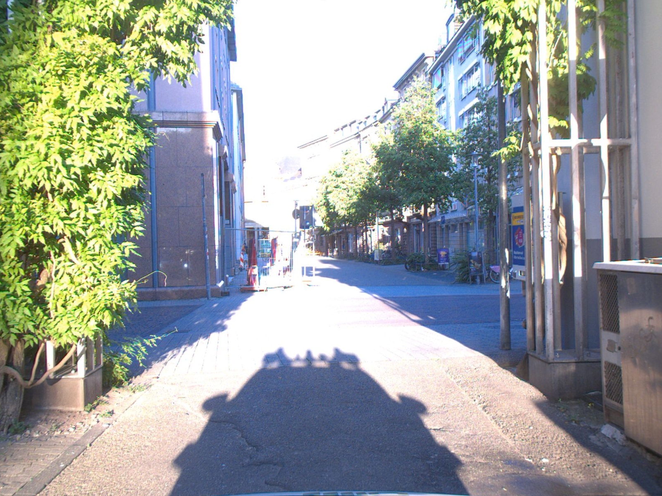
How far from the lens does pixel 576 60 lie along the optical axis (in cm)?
628

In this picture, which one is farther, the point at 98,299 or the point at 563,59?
the point at 563,59

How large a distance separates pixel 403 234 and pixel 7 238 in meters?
71.9

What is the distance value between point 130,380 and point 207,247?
41.1ft

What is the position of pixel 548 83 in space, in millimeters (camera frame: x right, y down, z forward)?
(2205, -1592, 6814)

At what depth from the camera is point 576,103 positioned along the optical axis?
20.6 feet

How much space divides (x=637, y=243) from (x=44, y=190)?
5.60 metres

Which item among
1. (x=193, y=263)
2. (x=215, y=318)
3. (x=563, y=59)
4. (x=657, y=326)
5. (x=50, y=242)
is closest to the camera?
(x=657, y=326)

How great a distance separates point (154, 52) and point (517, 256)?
4944mm

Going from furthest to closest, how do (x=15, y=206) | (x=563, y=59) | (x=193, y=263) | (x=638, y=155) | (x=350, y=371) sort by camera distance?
(x=193, y=263)
(x=350, y=371)
(x=563, y=59)
(x=638, y=155)
(x=15, y=206)

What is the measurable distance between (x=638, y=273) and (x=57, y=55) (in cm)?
493

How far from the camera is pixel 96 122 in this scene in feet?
20.2

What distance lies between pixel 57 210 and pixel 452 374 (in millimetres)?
4363

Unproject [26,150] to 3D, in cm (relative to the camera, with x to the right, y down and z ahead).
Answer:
(-255, -78, 553)

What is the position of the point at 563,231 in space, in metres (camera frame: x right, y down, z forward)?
(2.35, -0.16, 6.79)

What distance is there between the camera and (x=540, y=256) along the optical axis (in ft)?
21.5

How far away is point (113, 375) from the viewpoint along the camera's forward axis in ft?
23.3

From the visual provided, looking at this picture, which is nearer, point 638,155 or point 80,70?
point 80,70

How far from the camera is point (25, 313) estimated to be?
5521mm

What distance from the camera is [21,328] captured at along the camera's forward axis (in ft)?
18.2

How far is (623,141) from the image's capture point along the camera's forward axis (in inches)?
248

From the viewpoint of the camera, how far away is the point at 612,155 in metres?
6.32

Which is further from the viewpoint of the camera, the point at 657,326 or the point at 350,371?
the point at 350,371
